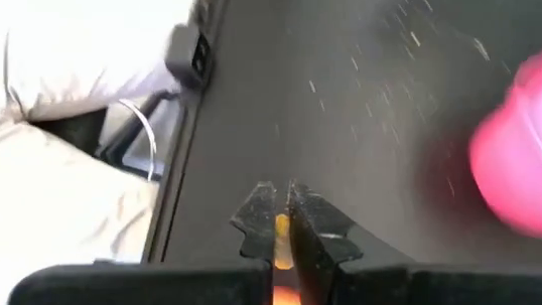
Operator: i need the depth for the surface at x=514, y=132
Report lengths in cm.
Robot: Roughly 23.5cm.
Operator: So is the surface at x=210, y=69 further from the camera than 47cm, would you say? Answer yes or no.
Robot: no
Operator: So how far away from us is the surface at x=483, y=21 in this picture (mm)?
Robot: Somewhere near 337mm.
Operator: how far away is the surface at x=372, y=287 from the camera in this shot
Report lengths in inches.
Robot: The camera is 2.0in from the surface at x=372, y=287.
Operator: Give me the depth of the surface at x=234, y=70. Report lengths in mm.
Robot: Estimated at 338mm.
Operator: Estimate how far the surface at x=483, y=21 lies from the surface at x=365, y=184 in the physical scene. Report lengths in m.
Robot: They're about 0.208m apart.
